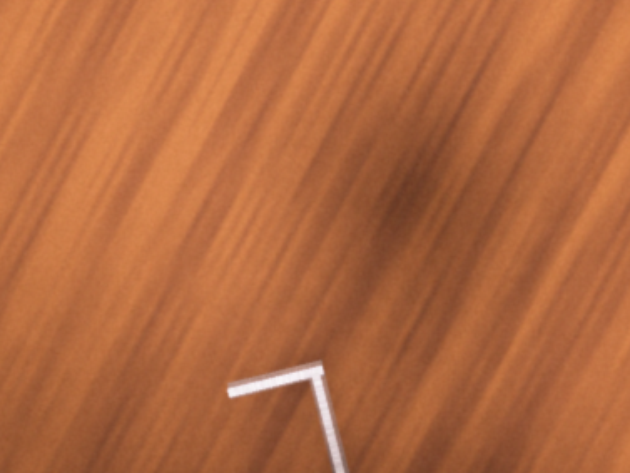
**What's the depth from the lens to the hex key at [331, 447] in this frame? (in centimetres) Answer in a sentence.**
In this image, the depth of the hex key at [331, 447] is roughly 19.9 centimetres.

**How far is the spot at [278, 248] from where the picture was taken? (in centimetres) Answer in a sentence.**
Relative to the camera, the spot at [278, 248] sits at a depth of 20.0 centimetres.

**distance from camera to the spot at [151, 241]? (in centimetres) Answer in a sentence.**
The distance between the lens and the spot at [151, 241] is 20.1 centimetres.

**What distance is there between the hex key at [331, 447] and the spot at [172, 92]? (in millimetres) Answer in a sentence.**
Going straight from the hex key at [331, 447] to the spot at [172, 92] covers 96 millimetres.

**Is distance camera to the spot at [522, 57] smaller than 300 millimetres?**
Yes.

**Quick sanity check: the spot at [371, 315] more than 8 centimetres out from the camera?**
Yes.

